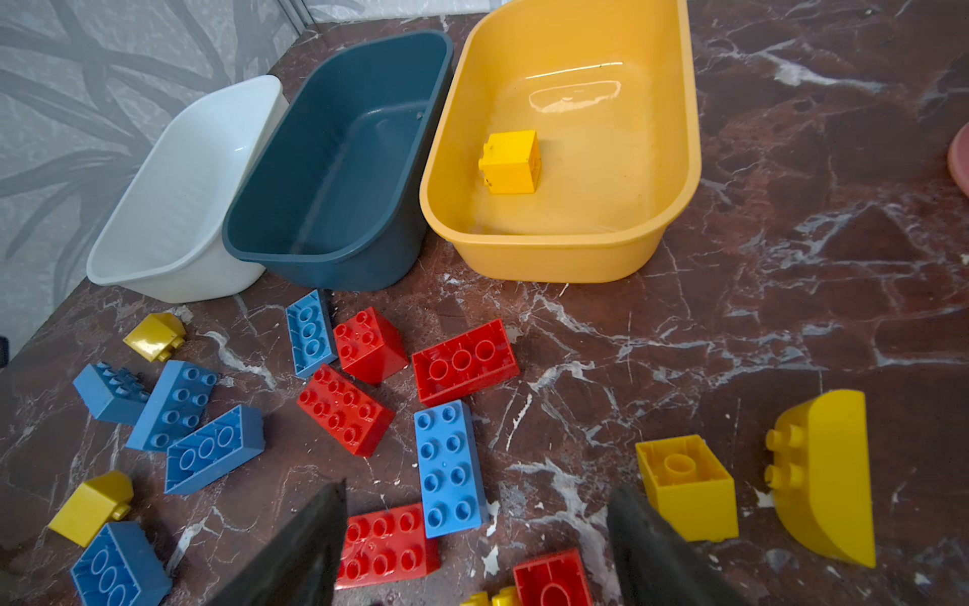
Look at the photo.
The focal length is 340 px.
- Based on the photo, which is farther from the gripper's fingertips: the white tub at pixel (159, 253) or the dark teal plastic tub at pixel (324, 217)?
- The white tub
- Compared with the small yellow studded plastic brick at pixel (509, 162), is the white tub at pixel (159, 253) on the right or the left in the picture?
- Left
- Which way across the photo must the white tub at pixel (159, 253) be dragged so that it reaches the yellow rounded-rectangular plastic tub at pixel (577, 70)? Answer right or left.
- Right
- In the picture, does the path from the yellow rounded-rectangular plastic tub at pixel (577, 70) to the dark teal plastic tub at pixel (324, 217) go down or up?
- Down
- To place the small yellow studded plastic brick at pixel (509, 162) at the yellow rounded-rectangular plastic tub at pixel (577, 70), would a person move it down or up in the picture?
- Up
